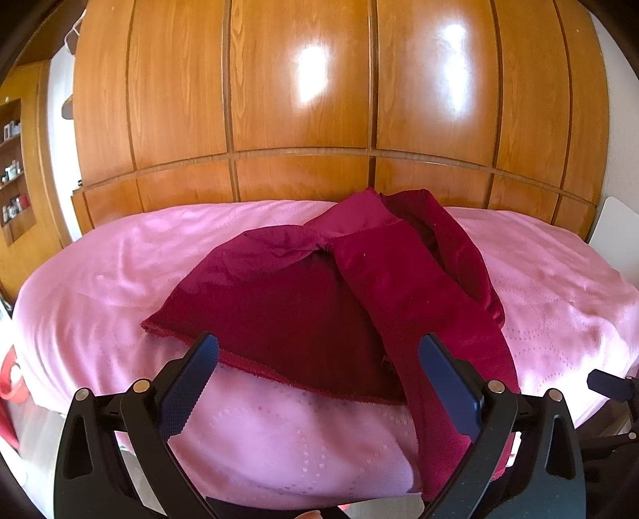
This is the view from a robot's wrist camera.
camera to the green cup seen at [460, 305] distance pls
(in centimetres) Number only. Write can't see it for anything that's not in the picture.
can't see it
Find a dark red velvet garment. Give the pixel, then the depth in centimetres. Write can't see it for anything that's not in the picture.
[320, 288], 30.9 centimetres
